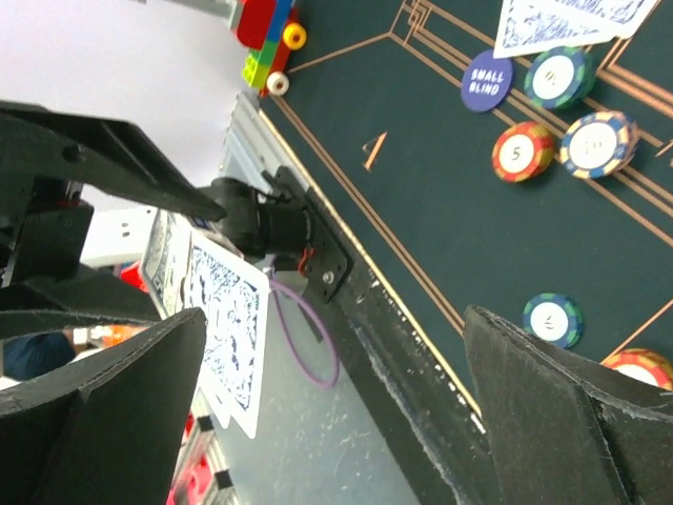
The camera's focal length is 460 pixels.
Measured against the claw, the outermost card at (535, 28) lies right.
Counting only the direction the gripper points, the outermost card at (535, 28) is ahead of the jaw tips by 10.4 in.
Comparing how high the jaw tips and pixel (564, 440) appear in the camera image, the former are higher.
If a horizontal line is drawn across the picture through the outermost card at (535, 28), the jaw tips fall below it.
